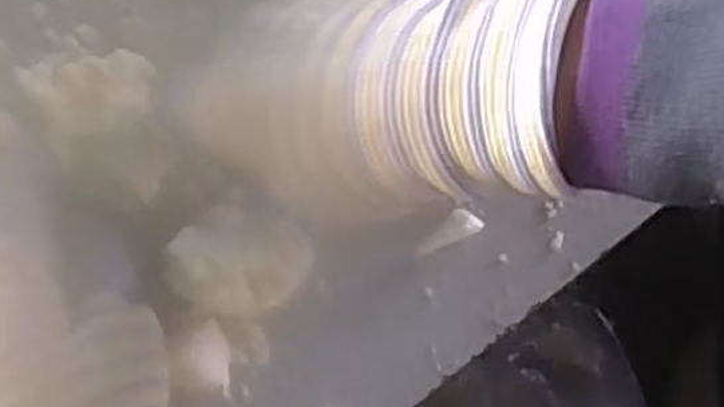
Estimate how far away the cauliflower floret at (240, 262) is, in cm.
32.0
